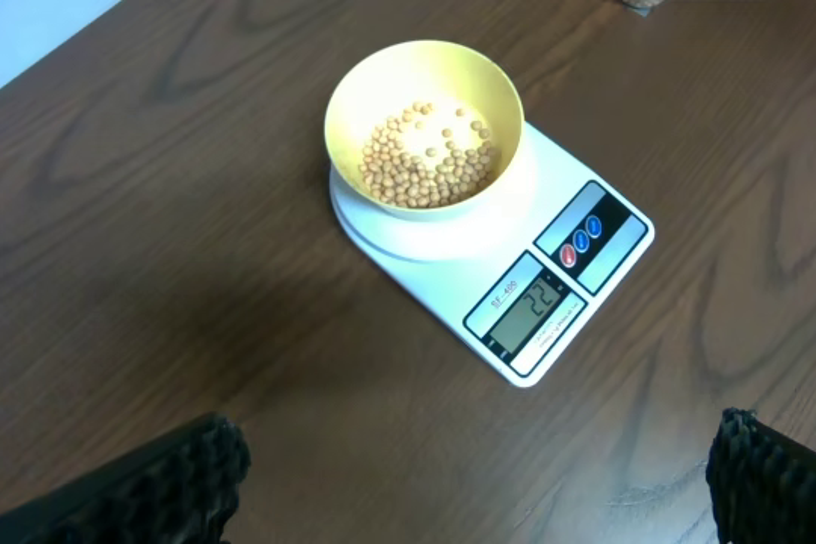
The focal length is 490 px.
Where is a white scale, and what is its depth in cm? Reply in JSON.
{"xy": [513, 269], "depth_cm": 32.9}
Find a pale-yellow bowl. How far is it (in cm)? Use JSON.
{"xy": [422, 70], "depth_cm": 32.5}
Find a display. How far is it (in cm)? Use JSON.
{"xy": [526, 315], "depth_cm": 32.3}
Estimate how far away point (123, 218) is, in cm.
36.1
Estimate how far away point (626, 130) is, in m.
0.392
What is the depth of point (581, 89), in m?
0.404
